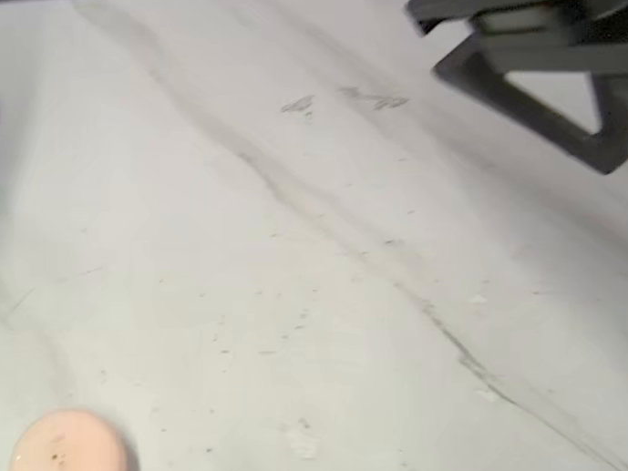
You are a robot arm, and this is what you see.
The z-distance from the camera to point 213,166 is 40 centimetres.
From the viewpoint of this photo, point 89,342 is 29 centimetres away.
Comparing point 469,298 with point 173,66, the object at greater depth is point 173,66.
